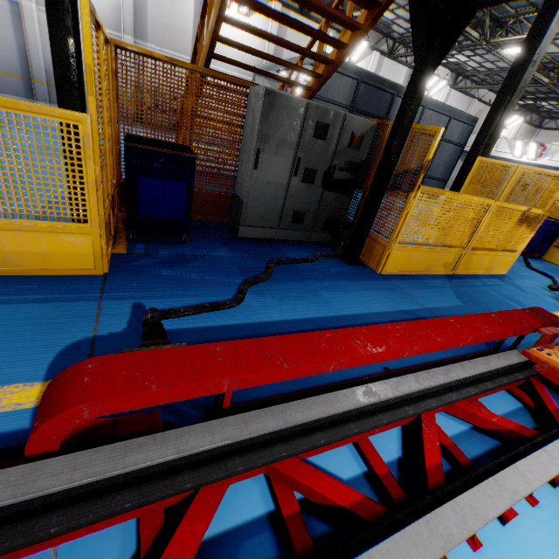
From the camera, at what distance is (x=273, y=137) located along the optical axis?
4.14m

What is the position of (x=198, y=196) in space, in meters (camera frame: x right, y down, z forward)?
(-1.42, -1.46, 4.90)

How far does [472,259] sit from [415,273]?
1.58 metres

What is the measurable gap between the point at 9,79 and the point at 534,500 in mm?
22776

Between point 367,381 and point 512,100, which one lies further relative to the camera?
point 512,100

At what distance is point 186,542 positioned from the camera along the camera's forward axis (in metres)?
1.18

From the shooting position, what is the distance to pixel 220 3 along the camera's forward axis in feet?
12.6

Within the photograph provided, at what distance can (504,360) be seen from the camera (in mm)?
2568

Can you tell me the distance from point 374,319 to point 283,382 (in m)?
1.67

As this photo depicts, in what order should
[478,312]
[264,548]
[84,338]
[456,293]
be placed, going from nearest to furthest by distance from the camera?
[264,548] < [84,338] < [478,312] < [456,293]

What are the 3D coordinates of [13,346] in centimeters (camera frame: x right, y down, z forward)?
(-190, 48, 199)

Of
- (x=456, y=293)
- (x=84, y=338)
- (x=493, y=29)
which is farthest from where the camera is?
(x=493, y=29)

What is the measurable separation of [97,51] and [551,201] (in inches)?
317

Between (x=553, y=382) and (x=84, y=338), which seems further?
(x=553, y=382)

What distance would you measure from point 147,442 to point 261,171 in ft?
12.8

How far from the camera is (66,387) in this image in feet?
4.05

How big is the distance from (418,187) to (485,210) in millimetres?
1893

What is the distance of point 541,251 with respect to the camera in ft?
28.9

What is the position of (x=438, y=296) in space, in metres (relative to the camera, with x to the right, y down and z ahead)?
(2.57, 0.27, 4.50)

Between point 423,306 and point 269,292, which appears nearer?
point 269,292

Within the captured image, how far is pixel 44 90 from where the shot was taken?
14609 millimetres

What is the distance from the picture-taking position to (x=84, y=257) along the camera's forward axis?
111 inches

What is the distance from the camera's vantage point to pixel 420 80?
3639 millimetres
